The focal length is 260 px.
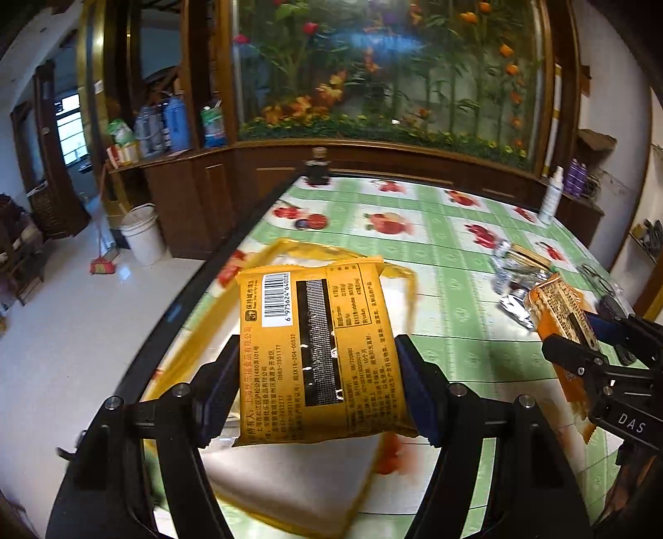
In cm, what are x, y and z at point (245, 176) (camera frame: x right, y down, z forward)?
(-42.5, -55.2, 137.3)

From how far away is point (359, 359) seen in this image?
0.326 feet

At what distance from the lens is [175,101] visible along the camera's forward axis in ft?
3.605

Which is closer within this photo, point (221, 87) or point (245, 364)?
point (245, 364)

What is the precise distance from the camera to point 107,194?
4.892 ft

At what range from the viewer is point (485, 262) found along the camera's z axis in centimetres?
36.7

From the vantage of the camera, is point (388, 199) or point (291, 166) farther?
point (291, 166)

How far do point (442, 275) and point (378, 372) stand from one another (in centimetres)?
29.8

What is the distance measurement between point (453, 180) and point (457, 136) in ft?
0.832

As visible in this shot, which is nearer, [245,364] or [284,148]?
[245,364]

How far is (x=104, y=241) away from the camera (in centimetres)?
170.1

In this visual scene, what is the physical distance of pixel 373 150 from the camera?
1.166 metres

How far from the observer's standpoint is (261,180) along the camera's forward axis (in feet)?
4.508

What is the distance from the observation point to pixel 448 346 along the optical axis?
0.253 metres

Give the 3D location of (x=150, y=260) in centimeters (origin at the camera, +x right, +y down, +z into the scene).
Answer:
(-124.8, -8.4, 160.5)

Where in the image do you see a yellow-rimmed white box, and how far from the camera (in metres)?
(298, 248), 0.337 metres

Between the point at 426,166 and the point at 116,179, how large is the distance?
2095 mm

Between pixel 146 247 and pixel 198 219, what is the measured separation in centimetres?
53.3

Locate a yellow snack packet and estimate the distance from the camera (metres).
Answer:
(289,324), 0.109 metres
